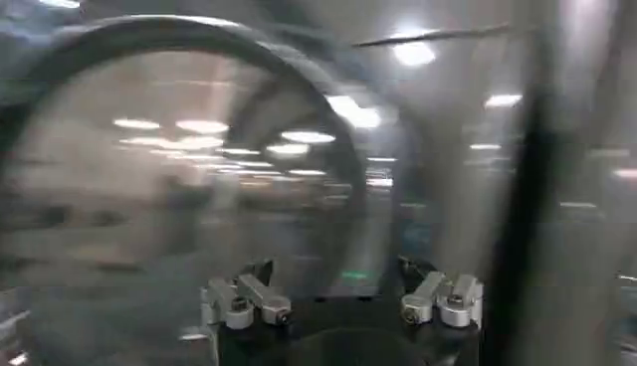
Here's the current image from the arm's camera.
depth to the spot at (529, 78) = 42.4 centimeters.
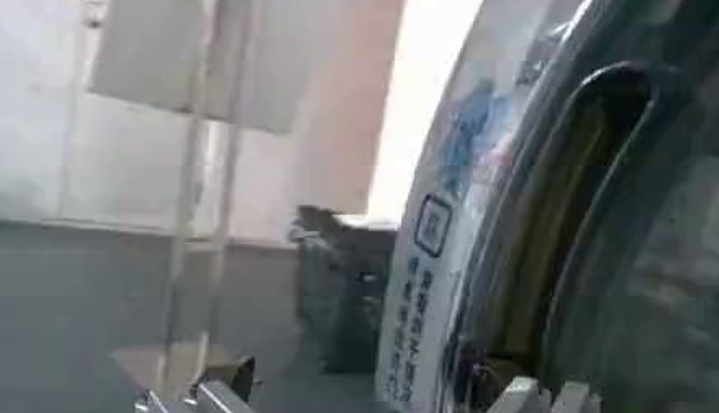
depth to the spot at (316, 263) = 155.7 centimeters.
